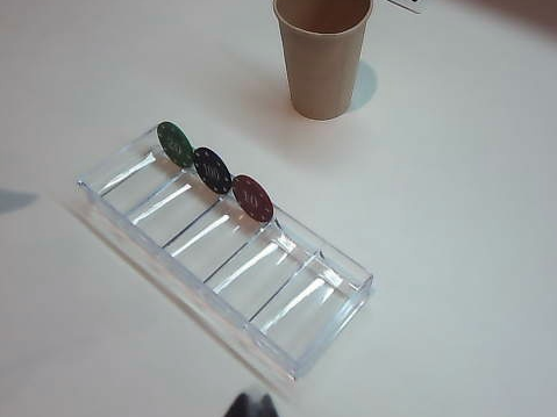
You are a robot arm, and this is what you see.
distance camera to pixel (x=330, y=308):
13.4 inches
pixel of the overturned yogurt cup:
not in the image
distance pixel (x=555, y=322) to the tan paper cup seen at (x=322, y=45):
9.4 inches
